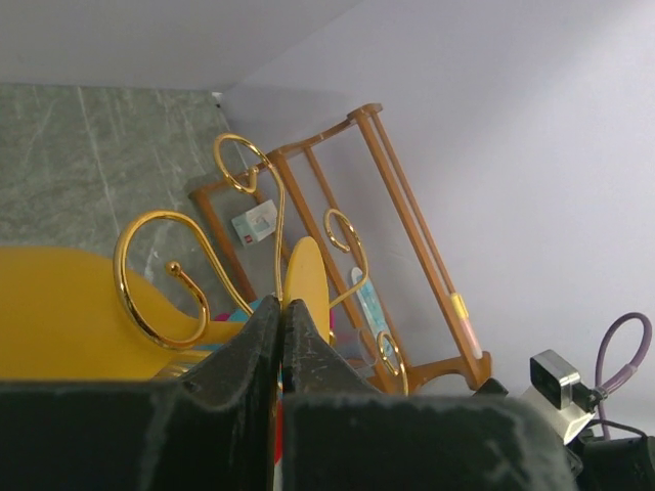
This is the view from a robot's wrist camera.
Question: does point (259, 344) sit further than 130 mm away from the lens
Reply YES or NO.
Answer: NO

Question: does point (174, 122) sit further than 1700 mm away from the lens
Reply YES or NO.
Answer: NO

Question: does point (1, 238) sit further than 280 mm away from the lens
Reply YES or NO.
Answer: YES

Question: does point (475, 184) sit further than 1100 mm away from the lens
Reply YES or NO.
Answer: NO

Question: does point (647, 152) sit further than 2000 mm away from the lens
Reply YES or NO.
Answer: NO

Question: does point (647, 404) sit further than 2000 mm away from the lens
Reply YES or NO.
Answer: NO

